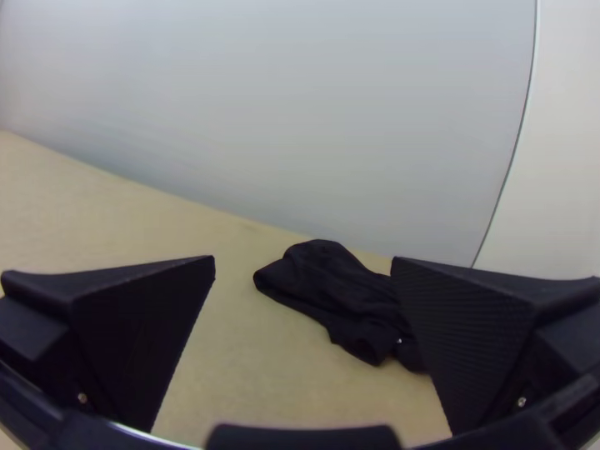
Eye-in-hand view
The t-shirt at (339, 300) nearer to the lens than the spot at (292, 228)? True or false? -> True.
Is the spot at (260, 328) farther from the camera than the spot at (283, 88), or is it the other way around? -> spot at (283, 88)
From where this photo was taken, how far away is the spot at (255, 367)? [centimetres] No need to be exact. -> 23
